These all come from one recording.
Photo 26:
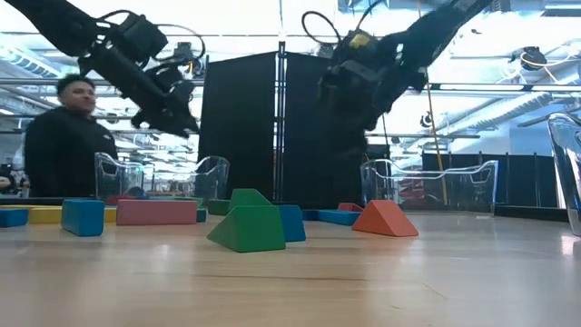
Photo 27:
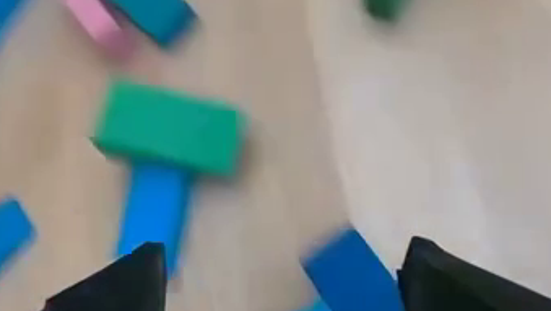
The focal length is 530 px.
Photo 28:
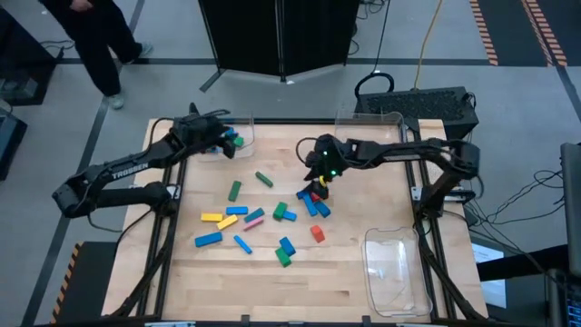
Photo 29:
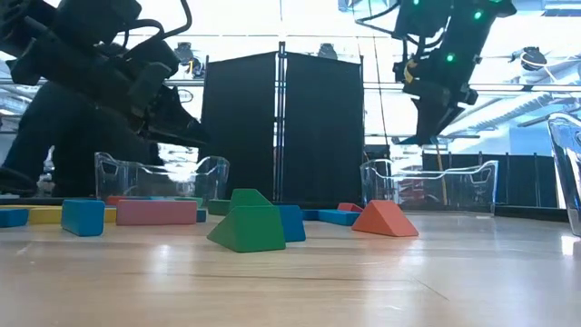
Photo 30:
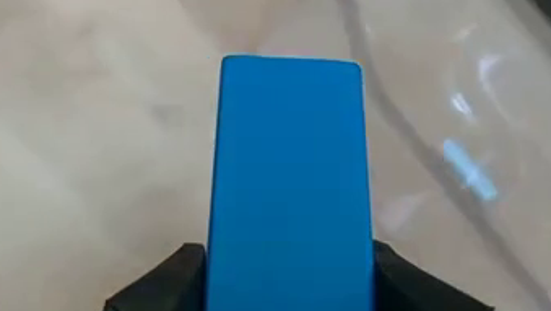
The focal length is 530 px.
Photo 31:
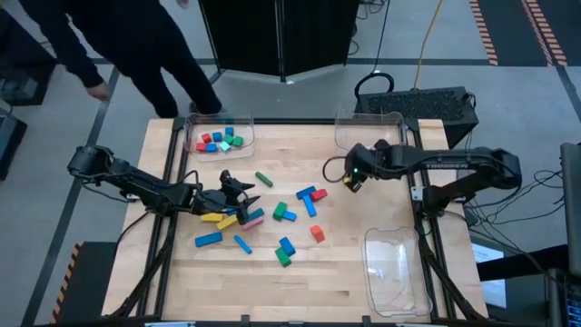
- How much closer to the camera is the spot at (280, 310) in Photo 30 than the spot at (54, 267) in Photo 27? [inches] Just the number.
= 6.1
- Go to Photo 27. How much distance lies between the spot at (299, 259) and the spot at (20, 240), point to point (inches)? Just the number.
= 5.6
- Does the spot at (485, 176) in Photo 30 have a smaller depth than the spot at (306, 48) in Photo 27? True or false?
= False
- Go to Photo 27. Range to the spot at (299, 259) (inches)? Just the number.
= 8.3
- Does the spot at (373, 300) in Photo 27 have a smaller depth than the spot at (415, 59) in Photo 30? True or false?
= True
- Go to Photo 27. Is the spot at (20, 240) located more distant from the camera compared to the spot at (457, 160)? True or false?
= True
